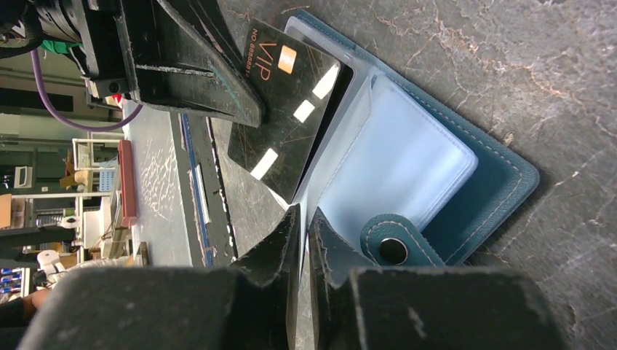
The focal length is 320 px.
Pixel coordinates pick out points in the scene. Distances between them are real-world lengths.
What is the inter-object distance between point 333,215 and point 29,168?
5878mm

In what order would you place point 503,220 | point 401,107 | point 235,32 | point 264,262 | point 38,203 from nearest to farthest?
point 264,262
point 503,220
point 401,107
point 235,32
point 38,203

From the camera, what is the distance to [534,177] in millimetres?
94

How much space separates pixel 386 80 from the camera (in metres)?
0.129

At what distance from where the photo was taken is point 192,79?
180 millimetres

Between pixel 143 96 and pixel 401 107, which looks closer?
pixel 401 107

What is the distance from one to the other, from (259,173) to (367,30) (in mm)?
99

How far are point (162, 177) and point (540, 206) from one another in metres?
0.491

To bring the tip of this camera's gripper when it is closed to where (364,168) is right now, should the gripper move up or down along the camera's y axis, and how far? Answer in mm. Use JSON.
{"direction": "up", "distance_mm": 20}

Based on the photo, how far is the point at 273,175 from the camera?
0.187 m

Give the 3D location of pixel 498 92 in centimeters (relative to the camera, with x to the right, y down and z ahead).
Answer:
(6.4, -2.8, 10.5)

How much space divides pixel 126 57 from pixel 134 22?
0.79 inches

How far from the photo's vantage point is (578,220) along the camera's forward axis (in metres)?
0.088

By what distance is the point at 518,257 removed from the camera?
10.0cm

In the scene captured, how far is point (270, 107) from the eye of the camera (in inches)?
6.67

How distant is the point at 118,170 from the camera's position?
0.761 metres

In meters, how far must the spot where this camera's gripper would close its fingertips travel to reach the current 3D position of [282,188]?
0.039

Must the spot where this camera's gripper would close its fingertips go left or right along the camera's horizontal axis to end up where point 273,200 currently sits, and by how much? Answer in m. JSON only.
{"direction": "left", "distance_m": 0.022}

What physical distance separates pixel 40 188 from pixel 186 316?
5.781 meters

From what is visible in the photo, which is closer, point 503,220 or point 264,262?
point 264,262

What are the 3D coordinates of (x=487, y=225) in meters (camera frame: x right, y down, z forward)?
(0.060, 0.017, 0.104)

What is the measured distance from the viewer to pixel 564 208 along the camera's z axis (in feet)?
0.297

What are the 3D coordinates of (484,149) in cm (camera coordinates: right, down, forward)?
(5.9, -0.9, 10.5)

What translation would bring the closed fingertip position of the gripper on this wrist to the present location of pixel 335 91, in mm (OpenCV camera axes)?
(15, -57, 1)

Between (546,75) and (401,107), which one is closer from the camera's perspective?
(546,75)

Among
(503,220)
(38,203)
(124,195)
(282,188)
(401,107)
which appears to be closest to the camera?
(503,220)

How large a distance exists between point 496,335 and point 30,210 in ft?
13.265
